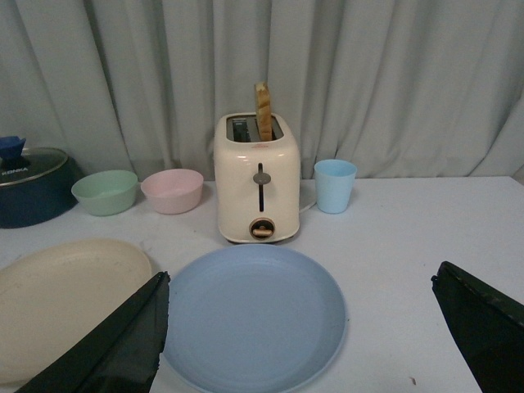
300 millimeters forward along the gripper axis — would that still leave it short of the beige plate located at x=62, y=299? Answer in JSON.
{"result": false}

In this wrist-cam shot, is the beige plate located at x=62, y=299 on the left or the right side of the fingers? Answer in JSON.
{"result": "left"}

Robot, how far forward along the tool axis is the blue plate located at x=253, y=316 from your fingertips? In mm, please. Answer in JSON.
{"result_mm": 200}

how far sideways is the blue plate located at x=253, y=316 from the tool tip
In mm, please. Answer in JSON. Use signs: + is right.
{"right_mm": -20}

